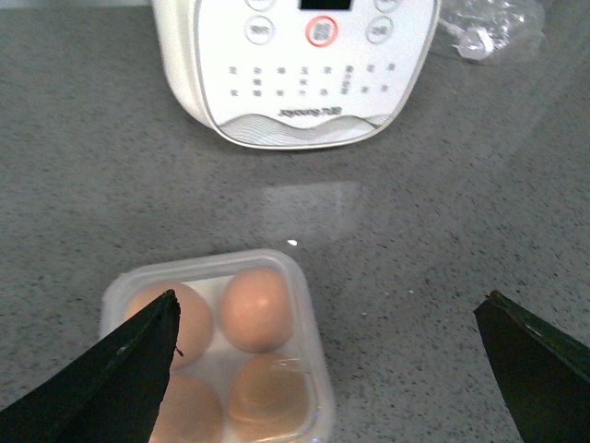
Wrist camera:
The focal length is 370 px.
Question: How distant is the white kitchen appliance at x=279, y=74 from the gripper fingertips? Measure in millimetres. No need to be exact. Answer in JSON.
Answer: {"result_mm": 180}

